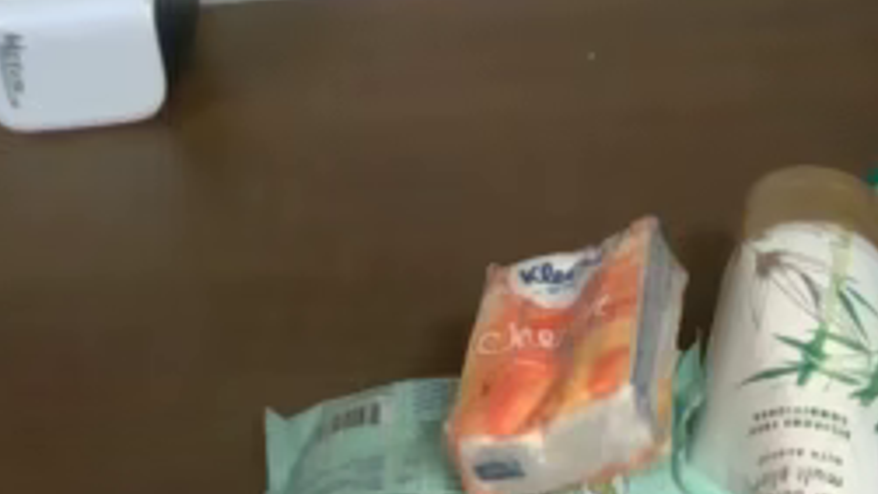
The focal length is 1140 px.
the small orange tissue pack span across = 5.3 centimetres
